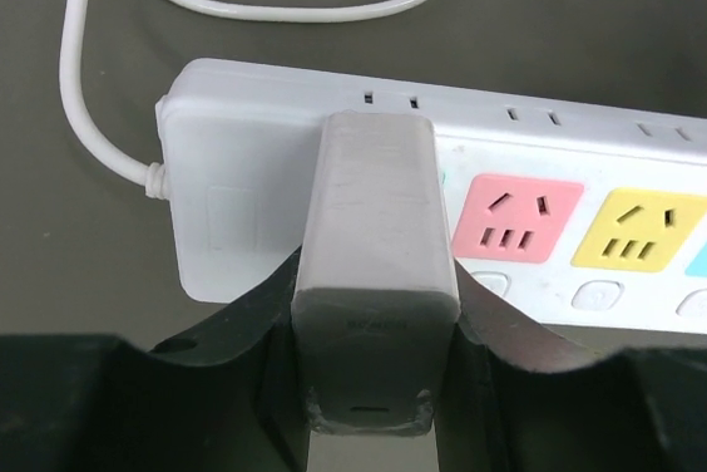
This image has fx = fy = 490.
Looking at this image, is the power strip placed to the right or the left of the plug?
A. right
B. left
B. left
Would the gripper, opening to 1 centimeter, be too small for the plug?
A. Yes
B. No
A. Yes
